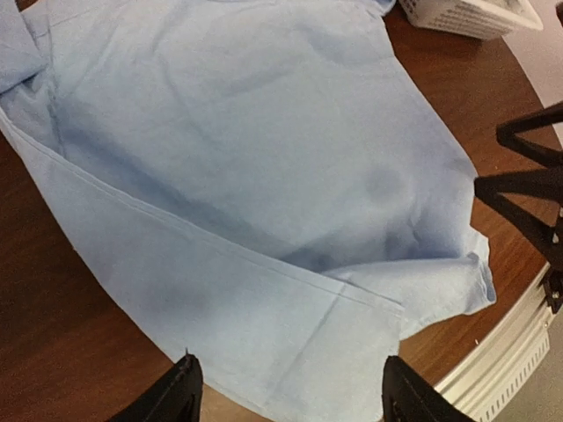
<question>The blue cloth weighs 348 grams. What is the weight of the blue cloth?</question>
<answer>The blue cloth weighs 348 grams.</answer>
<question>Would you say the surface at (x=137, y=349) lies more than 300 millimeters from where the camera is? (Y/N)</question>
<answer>N</answer>
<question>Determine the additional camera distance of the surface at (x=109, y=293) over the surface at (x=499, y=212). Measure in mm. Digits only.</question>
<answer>44</answer>
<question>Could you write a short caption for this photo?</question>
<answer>A light blue cloth lies partly folded on a dark wooden surface, with black gripper parts at the edges of the view.</answer>
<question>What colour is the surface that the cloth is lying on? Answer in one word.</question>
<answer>Brown</answer>
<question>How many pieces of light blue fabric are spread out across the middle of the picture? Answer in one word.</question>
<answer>One</answer>
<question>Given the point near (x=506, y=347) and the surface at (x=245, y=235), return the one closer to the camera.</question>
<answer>surface at (x=245, y=235)</answer>
